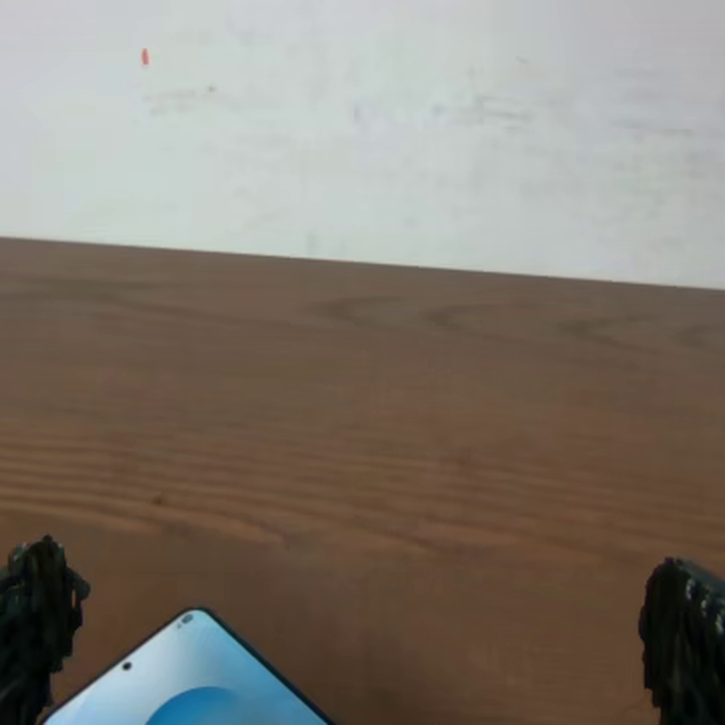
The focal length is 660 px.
(1) Figure out the distance from the fingertips to the phone. Report lengths in cm. Digits only.
Solution: 18.7
